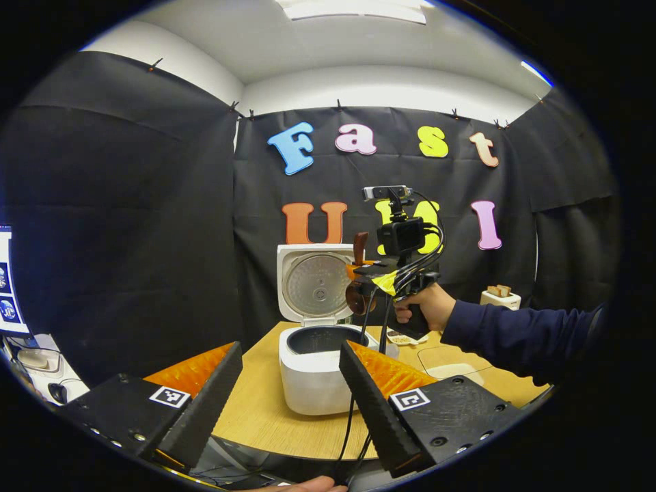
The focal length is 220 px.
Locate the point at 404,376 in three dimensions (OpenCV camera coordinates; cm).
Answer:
(4.4, 7.8, 9.1)

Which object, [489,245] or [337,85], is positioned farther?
[337,85]

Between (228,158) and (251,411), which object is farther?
(228,158)

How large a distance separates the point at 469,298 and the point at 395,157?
3.091ft

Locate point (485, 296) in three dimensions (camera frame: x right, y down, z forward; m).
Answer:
(0.715, 0.249, 0.765)

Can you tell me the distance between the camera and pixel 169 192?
66.5 cm

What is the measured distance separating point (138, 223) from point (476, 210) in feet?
5.065

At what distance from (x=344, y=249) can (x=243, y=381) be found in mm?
487

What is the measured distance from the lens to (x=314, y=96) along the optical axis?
1174 millimetres

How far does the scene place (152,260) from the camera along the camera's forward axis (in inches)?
23.78

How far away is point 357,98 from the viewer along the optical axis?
107.9cm

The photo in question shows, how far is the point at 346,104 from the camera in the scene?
3.518 ft

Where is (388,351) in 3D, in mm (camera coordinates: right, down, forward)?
(117, 219, 350)

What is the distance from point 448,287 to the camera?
98.1 cm

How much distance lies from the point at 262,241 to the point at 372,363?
0.996 m

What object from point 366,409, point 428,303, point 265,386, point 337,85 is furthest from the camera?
point 337,85

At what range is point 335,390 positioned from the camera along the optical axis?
30.4 centimetres

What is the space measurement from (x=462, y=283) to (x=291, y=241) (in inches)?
36.33

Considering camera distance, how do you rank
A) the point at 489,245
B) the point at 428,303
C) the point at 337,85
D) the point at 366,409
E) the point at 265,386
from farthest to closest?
the point at 337,85, the point at 489,245, the point at 265,386, the point at 428,303, the point at 366,409

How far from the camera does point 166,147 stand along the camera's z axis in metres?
0.611

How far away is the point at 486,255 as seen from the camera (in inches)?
37.73

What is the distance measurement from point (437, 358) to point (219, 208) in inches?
44.70

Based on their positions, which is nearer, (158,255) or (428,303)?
(428,303)
